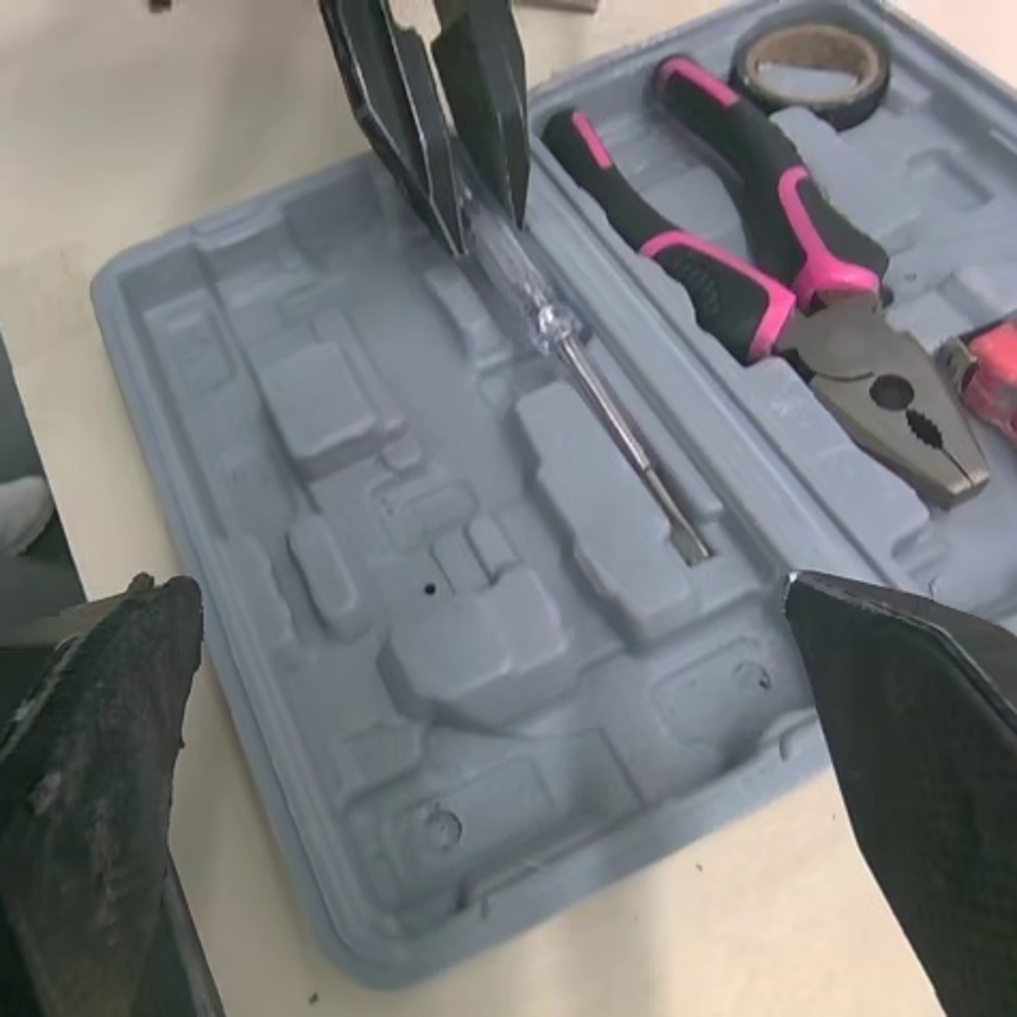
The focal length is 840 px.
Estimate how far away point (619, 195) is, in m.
0.23
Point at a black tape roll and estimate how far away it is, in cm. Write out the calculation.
Position in the image: (825, 37)
Opposite edges: (739, 43), (889, 79)
Apparent size = √((889 − 739)² + (79 − 43)²) = 154 px
Actual size ≈ 4.6 cm
Depth = focal length × actual size / apparent size = 840 × 4.6 / 154 = 25.1 cm
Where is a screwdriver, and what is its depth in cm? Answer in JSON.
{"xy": [557, 332], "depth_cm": 21.4}
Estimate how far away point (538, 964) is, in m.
0.16
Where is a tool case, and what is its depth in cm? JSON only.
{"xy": [495, 701], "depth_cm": 17.1}
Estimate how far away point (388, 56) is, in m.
0.19
